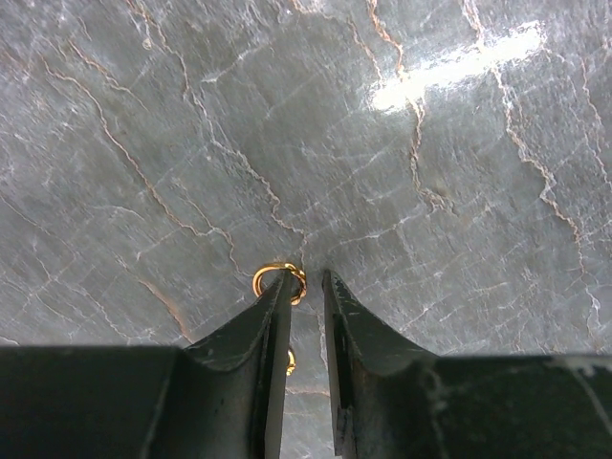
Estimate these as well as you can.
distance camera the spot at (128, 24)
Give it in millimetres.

108

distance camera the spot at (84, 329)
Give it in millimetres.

166

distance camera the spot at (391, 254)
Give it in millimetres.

146

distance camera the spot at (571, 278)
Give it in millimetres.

151

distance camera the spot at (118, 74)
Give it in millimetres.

115

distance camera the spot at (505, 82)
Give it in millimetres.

115

